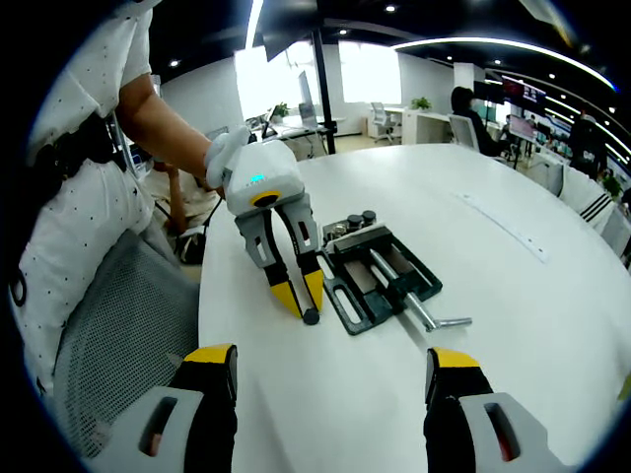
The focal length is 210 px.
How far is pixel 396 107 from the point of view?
347.2cm

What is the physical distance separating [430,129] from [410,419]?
3682 mm

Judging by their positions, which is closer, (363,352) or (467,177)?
(363,352)

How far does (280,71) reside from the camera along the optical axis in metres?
2.59

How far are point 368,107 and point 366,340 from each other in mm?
4373

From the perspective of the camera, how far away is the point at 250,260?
1.082 ft

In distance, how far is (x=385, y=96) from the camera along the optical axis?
3269mm

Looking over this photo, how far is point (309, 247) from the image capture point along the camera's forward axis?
0.24 meters

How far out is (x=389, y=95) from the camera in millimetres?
3262

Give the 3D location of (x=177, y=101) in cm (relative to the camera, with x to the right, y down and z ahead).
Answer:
(-253.7, -254.3, 227.0)

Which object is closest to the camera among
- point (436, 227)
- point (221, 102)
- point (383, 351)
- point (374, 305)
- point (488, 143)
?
point (383, 351)

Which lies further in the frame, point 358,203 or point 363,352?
point 358,203

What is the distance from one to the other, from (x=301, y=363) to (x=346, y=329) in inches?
2.45

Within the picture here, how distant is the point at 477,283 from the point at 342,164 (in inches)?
21.21

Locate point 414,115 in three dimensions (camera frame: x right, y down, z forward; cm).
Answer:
(139.6, -205.6, 255.1)

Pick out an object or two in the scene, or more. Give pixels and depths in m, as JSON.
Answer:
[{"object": "vise", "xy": [380, 271], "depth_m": 0.246}, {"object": "stopper", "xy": [311, 316], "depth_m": 0.228}]

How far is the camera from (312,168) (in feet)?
2.10

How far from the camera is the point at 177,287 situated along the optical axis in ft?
0.86
